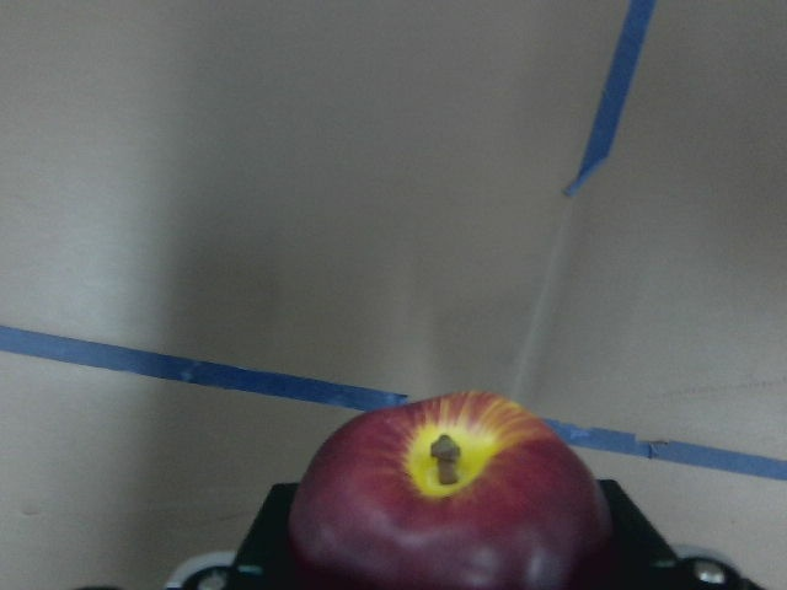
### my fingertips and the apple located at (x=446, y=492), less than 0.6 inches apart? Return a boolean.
False

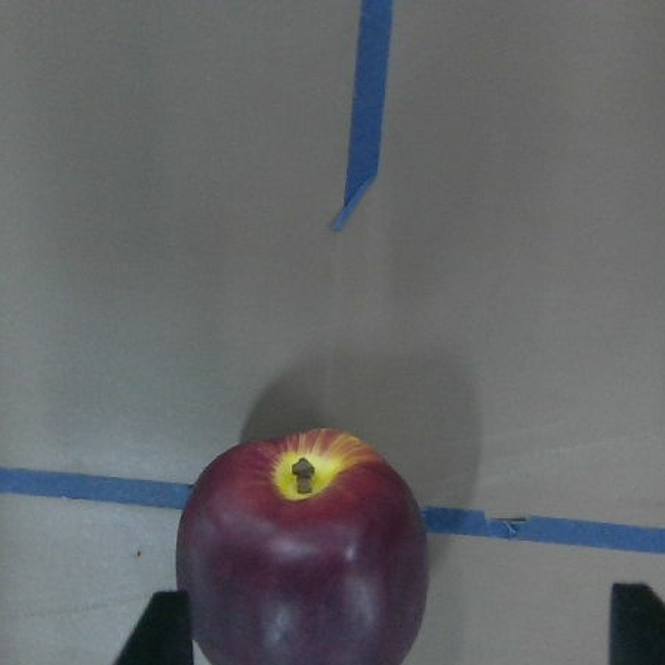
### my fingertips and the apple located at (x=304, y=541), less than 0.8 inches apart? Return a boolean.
False

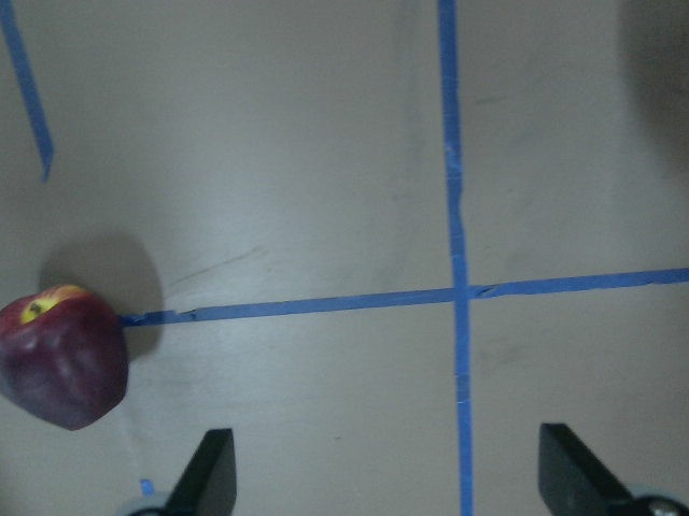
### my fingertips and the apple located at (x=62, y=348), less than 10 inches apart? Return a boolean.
True

